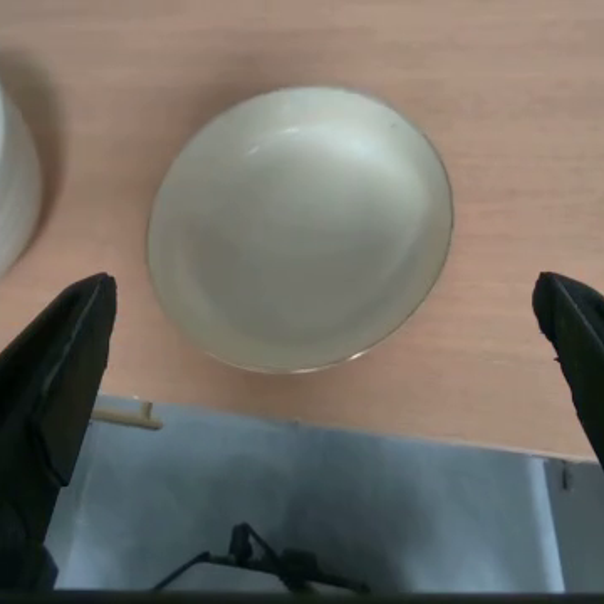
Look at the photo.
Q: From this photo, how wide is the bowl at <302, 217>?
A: ~14.4 centimeters
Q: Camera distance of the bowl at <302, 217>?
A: ~25.5 centimeters
